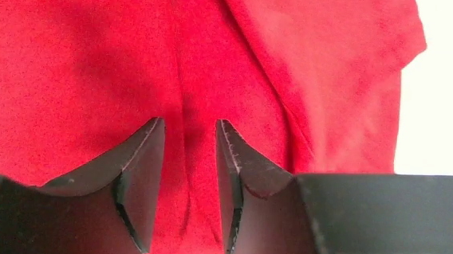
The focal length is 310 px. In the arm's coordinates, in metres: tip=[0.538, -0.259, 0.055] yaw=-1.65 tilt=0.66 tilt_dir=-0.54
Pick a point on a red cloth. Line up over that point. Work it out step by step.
Red cloth: pixel (107, 13)
Spot straight below the gripper: (176, 109)
Offset right in the picture ≈ -0.031 m
Offset up in the picture ≈ 0.051 m
Picture right, in the arm's axes = (cos(yaw), sin(yaw)) = (cos(-1.65), sin(-1.65)) = (-0.079, -0.997)
Picture up, in the arm's axes = (-sin(yaw), cos(yaw)) = (0.997, -0.079)
Move = offset right × picture right + offset up × picture up = -0.031 × (-0.079, -0.997) + 0.051 × (0.997, -0.079) = (0.053, 0.027) m
Target = tip + move = (0.538, -0.259) + (0.053, 0.027) = (0.591, -0.232) m
Length of the move = √(0.053² + 0.027²) = 0.059 m
Lined up before the move (within 0.02 m)? 0.059 ≥ 0.02, so no
